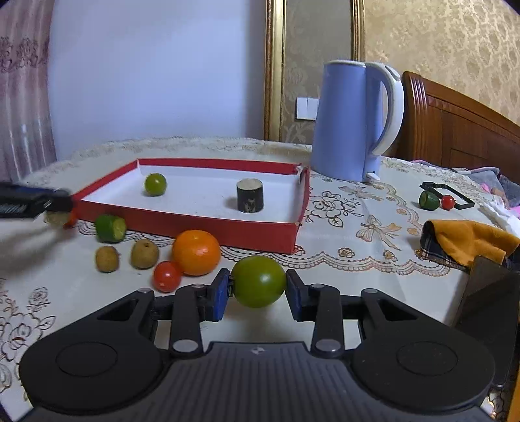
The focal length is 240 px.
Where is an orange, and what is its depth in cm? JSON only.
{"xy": [195, 249], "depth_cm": 19.9}
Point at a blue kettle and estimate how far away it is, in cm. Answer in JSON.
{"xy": [351, 137], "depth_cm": 40.5}
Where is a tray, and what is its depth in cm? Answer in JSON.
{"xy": [199, 198], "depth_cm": 34.8}
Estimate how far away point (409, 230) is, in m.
0.280
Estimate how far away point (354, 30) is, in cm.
72.6
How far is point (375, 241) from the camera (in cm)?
26.0
